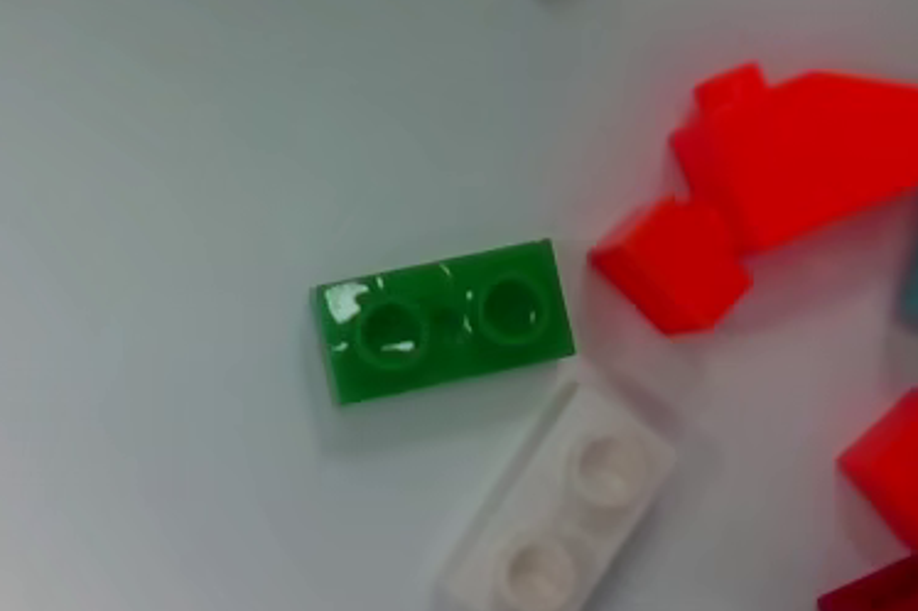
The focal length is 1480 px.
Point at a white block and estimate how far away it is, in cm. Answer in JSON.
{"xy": [553, 516], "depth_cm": 18.5}
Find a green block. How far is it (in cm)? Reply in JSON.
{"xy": [447, 320], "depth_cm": 18.9}
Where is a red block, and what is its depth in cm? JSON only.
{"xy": [789, 175], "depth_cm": 19.0}
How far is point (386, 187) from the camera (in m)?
0.198
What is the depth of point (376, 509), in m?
0.191
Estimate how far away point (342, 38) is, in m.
0.200
